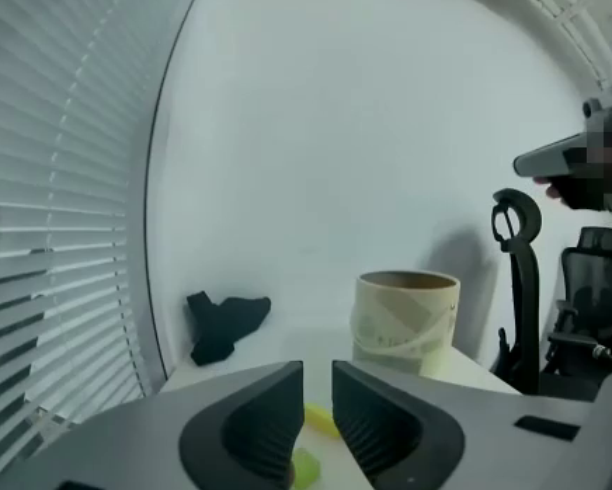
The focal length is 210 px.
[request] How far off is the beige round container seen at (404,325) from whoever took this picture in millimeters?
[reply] 260 mm
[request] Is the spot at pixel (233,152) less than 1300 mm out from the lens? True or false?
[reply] true
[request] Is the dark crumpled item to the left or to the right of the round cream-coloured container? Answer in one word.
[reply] Left
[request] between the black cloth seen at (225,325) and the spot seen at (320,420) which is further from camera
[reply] the black cloth
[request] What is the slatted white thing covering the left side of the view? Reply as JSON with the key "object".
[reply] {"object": "window blinds"}
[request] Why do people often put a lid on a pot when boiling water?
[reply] To heat it faster
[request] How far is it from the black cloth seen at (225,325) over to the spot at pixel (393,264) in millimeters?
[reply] 546 mm
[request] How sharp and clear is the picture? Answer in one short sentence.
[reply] The picture is a little soft, with a cool tint and wide-angle distortion.
